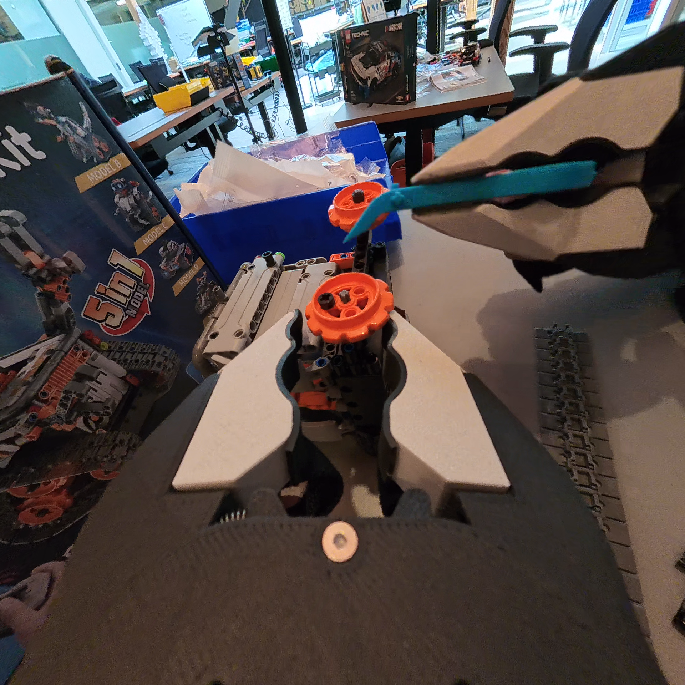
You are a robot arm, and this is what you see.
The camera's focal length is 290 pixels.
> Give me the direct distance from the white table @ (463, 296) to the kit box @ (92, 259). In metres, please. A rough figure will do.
0.32 metres
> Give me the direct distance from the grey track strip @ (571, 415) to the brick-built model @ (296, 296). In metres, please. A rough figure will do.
0.21 metres
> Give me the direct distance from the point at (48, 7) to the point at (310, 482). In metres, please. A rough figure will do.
7.73 metres
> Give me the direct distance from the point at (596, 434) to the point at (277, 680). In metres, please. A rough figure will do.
0.24 metres
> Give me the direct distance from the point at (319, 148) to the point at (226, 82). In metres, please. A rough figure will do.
2.79 metres
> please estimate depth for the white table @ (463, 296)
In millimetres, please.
302 millimetres
